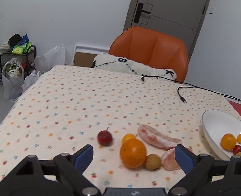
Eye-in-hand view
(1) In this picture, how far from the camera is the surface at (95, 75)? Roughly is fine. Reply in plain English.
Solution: Approximately 0.48 metres.
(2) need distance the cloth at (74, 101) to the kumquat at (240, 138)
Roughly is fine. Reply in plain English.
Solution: 0.42 metres
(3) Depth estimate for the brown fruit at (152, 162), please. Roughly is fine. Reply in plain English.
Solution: Roughly 0.21 metres.
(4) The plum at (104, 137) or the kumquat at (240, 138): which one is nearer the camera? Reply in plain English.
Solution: It's the plum.
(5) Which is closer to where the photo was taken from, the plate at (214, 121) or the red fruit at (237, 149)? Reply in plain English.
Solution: The closer one is the red fruit.
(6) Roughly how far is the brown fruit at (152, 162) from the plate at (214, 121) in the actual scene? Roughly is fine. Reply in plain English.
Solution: 0.24 metres
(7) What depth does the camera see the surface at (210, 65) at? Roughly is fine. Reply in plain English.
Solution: About 1.31 metres from the camera.
